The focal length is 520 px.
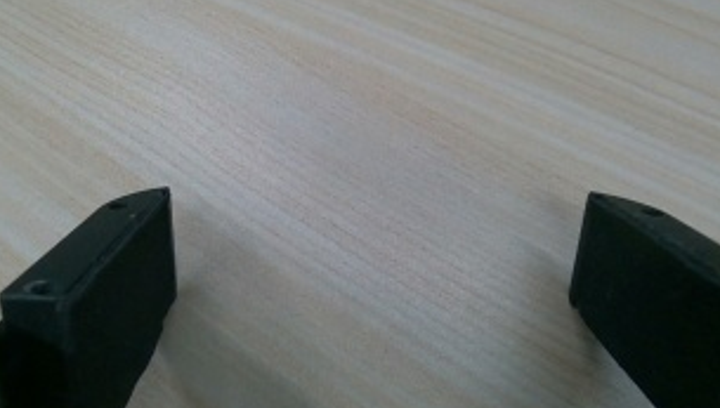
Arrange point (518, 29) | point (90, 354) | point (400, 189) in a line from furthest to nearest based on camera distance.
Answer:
point (518, 29) > point (400, 189) > point (90, 354)

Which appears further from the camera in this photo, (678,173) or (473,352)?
(678,173)

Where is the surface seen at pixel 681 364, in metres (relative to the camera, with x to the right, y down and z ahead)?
(0.041, 0.021, 0.071)

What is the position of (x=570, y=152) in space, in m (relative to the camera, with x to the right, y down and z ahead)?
(0.049, -0.012, 0.125)

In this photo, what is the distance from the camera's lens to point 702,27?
0.144 m

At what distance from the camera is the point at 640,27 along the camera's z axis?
0.471 feet

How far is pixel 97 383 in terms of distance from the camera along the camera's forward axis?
0.063 metres

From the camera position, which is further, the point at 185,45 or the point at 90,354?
the point at 185,45

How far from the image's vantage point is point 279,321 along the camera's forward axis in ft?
0.337

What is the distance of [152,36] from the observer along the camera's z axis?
0.132 m

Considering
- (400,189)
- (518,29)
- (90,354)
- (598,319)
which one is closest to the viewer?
(90,354)

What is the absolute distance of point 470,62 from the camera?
0.442 ft

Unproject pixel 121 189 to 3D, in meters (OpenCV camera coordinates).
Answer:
(-0.054, -0.003, 0.113)

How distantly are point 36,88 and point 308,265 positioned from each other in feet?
0.276

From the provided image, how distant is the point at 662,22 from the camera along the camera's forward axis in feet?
0.474

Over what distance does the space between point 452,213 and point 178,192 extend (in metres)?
0.062

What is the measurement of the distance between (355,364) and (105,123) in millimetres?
81

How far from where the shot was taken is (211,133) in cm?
12.1

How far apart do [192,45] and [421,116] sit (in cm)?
6.3

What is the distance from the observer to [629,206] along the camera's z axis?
8.4 cm

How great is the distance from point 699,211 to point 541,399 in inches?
2.28

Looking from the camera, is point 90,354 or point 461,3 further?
point 461,3
